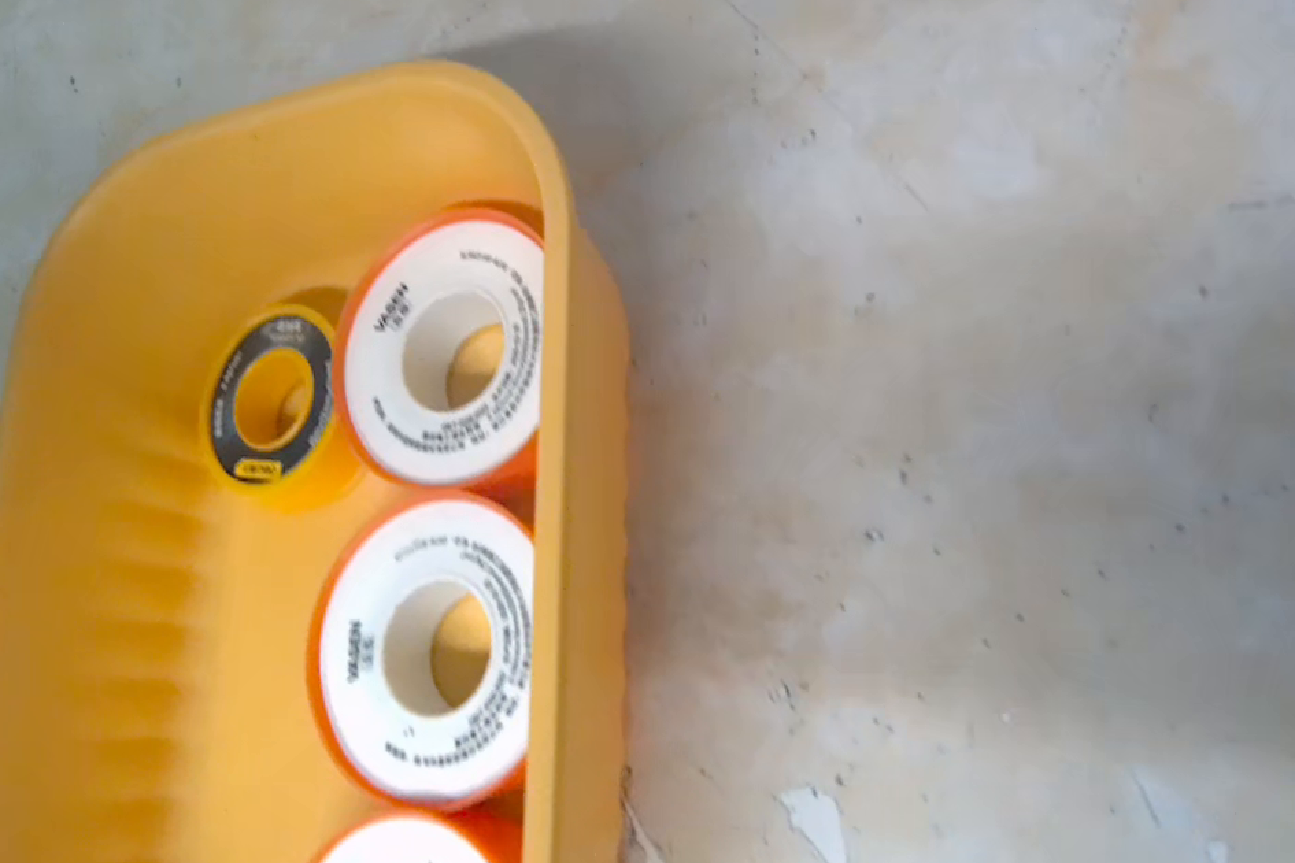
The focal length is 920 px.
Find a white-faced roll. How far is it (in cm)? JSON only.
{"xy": [446, 308], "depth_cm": 24.7}
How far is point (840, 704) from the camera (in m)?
0.210
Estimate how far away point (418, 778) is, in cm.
21.4
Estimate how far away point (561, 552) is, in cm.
17.5
